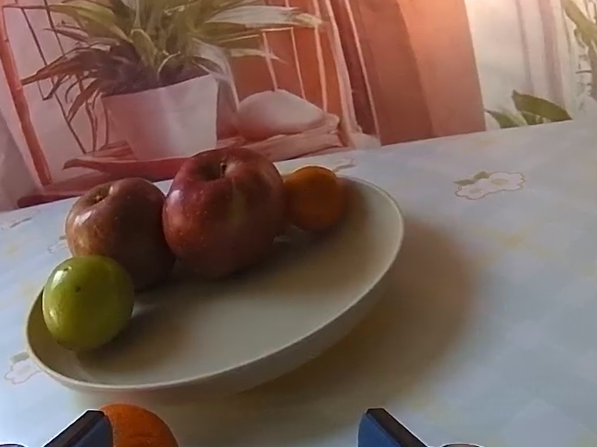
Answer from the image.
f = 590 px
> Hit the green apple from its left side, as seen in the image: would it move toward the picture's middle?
yes
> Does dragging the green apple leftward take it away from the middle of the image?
yes
